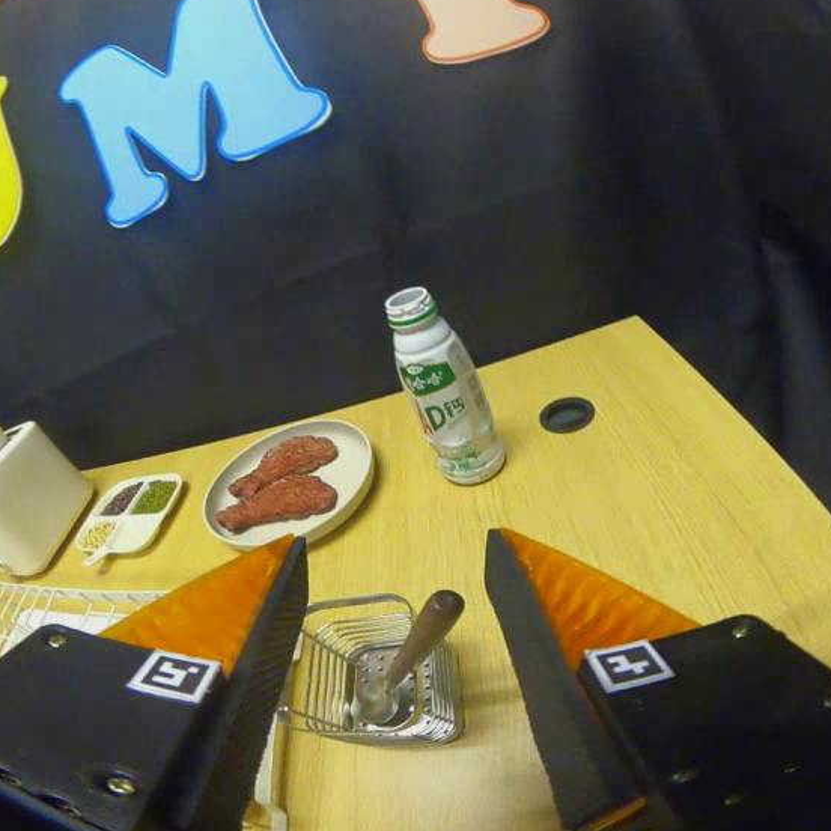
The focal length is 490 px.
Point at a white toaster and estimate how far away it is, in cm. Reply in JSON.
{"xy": [15, 500], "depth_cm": 47.0}
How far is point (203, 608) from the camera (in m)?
0.093
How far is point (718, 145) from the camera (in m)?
0.487
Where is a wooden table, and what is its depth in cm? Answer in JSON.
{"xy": [699, 523], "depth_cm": 26.8}
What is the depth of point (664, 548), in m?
0.263
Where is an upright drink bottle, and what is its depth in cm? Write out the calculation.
Location: (446, 387)
Opposite edges: (409, 400), (476, 370)
Size in the image = √((476 − 409)² + (400 − 370)²) = 73 px
Real size ≈ 5.6 cm
Depth = focal length × real size ÷ size in the image = 490 × 5.6 ÷ 73 = 37.6 cm
